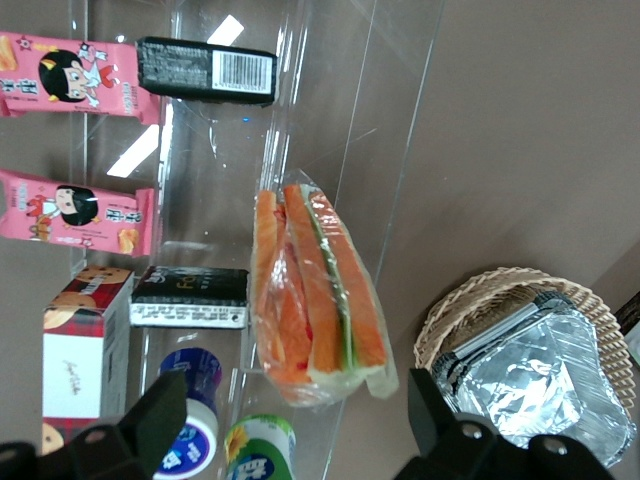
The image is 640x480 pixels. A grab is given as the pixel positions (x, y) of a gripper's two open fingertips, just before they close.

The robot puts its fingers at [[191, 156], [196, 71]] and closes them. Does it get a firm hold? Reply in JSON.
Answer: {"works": false, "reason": "finger_hits_object"}

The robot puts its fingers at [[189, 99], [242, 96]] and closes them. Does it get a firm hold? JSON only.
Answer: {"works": false, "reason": "too_narrow"}

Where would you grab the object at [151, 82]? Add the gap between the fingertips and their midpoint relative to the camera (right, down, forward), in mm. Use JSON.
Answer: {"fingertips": [[214, 120], [216, 29]], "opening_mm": 52, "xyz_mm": [-67, -101, 236]}

